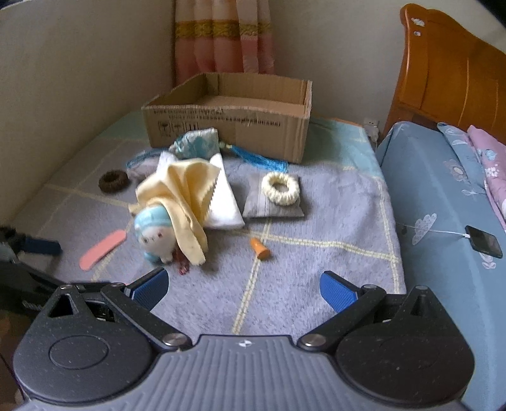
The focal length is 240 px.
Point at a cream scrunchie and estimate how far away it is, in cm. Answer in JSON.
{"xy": [278, 197], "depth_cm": 24.8}
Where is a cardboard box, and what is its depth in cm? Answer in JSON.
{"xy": [259, 113], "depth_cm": 28.9}
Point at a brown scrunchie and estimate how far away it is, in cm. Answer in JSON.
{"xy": [114, 180], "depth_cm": 29.2}
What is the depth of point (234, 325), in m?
0.181
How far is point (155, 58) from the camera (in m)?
0.577
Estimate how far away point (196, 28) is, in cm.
58.3
